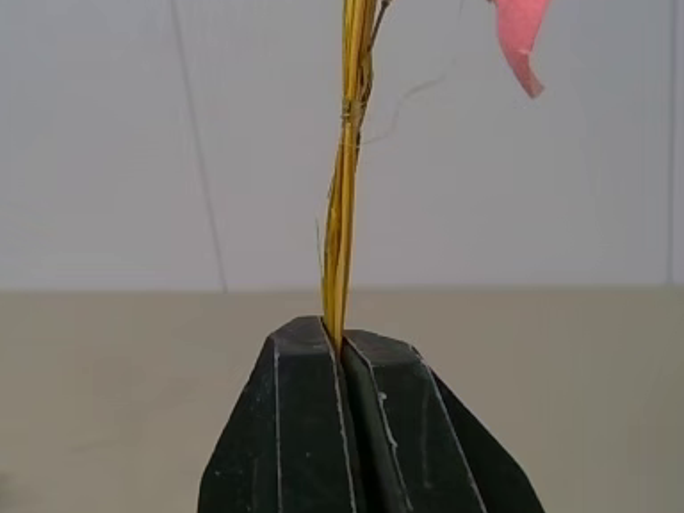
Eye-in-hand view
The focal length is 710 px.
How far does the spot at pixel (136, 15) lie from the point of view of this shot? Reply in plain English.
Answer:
Somewhere near 658 mm.
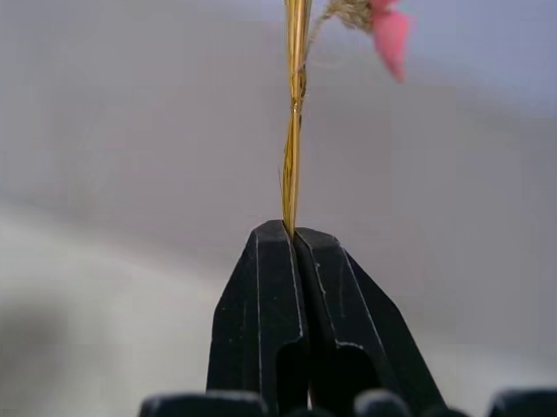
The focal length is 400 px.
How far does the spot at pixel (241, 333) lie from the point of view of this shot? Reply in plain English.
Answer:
Somewhere near 62 mm.
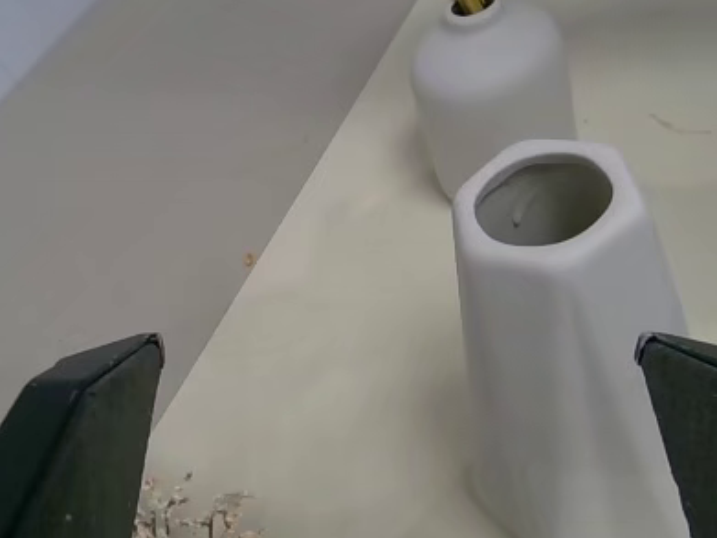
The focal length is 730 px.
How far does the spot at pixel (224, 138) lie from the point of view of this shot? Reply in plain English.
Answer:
Somewhere near 505 mm.
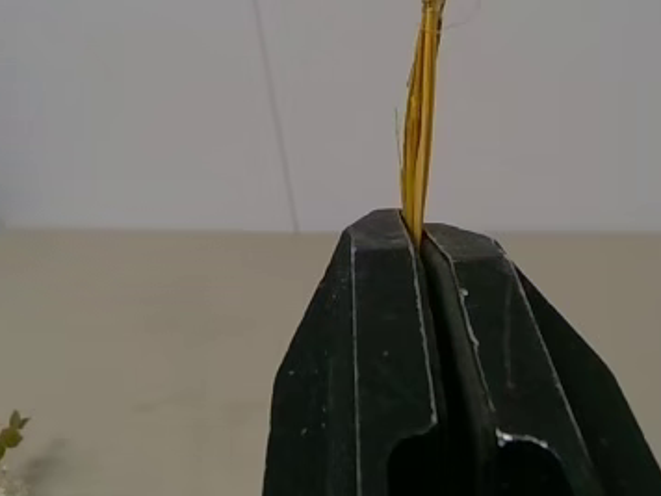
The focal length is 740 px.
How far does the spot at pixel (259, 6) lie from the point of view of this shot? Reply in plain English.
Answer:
Somewhere near 659 mm.
